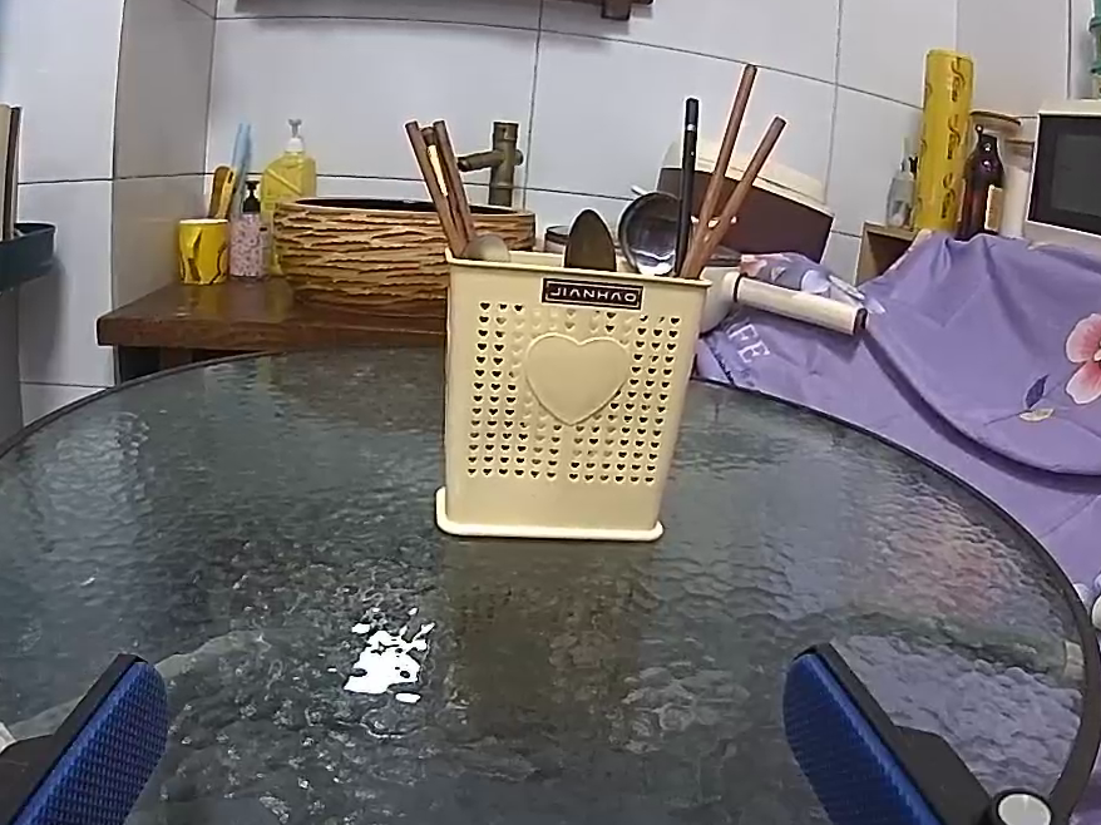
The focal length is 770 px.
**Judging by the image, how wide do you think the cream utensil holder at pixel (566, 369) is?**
13.1 cm

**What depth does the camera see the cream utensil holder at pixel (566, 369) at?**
40.5 cm

